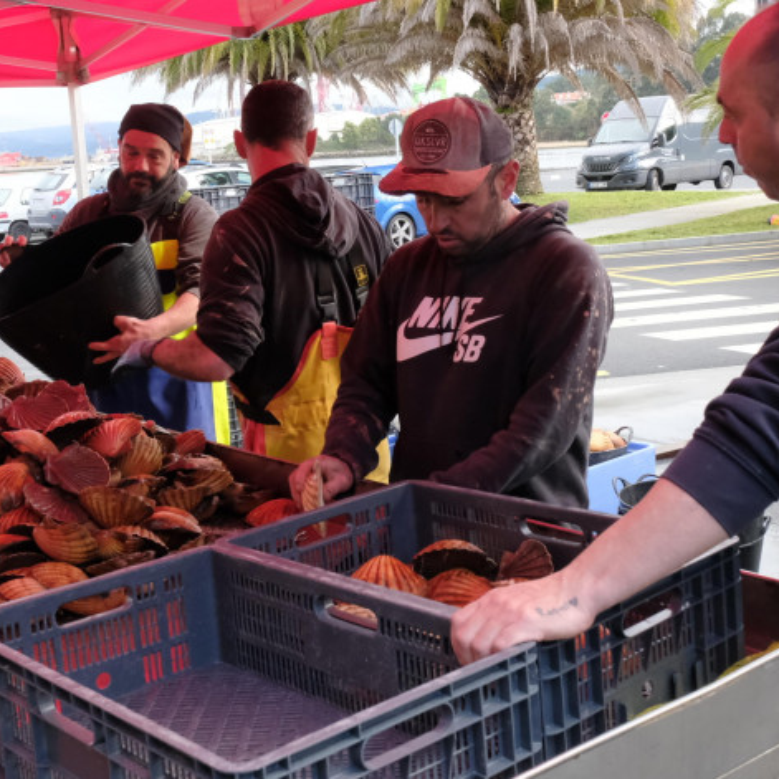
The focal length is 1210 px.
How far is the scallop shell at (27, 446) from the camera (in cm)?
234.2
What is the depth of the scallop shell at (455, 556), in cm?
161.5
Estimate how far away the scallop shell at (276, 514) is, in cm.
227.0
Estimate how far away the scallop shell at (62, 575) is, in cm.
199.3
